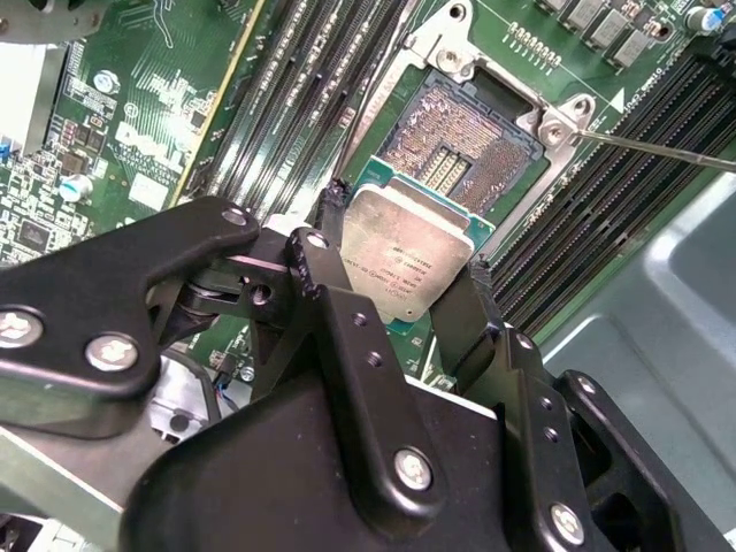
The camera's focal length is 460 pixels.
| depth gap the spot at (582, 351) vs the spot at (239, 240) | 3.7 inches |
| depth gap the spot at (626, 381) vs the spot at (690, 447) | 1.2 inches |
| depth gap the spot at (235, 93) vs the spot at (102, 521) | 4.0 inches |
